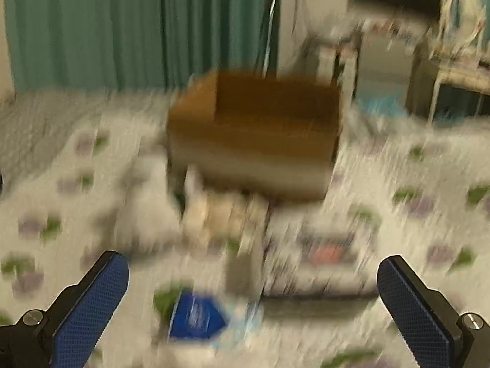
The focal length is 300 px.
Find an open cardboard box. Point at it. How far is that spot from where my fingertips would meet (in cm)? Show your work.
Where the fingertips would meet: at (256, 251), depth ≈ 12.9 cm
Open cardboard box: at (254, 143), depth ≈ 35.6 cm
Forward = object depth - fingertip depth = 35.6 - 12.9 = 22.7 cm
Right of the fingertips ≈ 0.1 cm
Down from the fingertips ≈ -6.6 cm
Distance = √(forward² + right² + down²) = √(22.7² + 0.1² + (-6.6)²) = 23.6 cm
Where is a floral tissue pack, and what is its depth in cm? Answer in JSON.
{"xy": [318, 260], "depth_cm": 25.1}
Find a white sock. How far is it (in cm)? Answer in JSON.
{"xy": [142, 211], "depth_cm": 27.8}
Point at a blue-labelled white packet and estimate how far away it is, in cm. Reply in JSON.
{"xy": [201, 319], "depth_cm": 22.5}
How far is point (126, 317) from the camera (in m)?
0.237
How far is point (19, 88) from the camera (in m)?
0.814
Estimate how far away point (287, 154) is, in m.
0.356
